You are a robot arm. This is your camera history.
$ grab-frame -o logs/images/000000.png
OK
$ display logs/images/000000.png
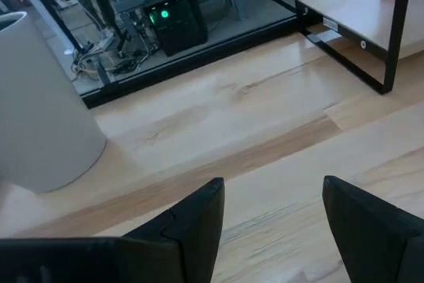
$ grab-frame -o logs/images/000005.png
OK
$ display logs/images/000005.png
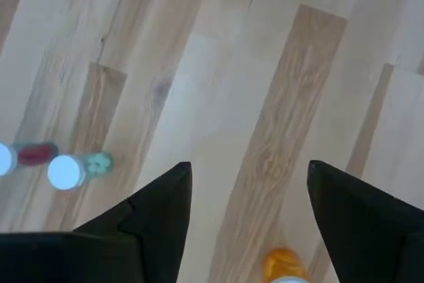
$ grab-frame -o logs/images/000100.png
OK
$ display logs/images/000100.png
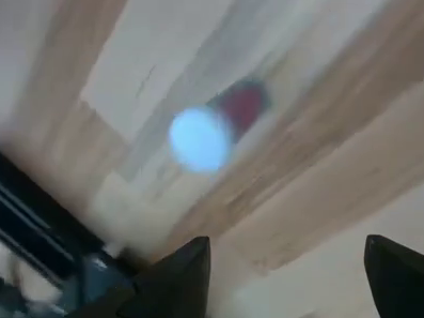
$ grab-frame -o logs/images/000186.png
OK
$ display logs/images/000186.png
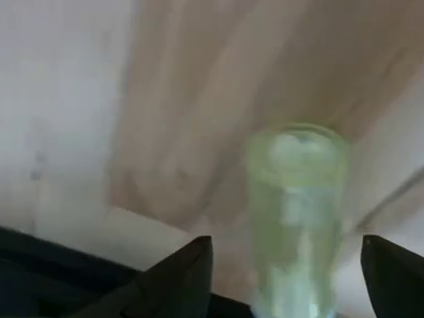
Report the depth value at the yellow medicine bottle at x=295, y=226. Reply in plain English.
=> Estimated at 9.9 cm.
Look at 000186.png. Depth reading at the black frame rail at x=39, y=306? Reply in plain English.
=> Estimated at 11.3 cm.
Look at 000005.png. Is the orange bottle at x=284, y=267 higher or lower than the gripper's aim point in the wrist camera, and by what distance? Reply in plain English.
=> It's 13.9 cm down.
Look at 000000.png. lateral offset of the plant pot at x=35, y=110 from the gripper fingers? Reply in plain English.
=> Maybe 19.6 cm left.
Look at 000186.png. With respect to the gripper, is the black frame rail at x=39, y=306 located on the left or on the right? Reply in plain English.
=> I'd say left.
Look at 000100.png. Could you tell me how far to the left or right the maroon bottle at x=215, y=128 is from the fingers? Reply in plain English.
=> About 2.6 cm left.
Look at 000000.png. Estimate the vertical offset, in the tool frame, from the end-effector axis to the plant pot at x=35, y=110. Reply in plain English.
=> Shift 0.8 cm up to line up.
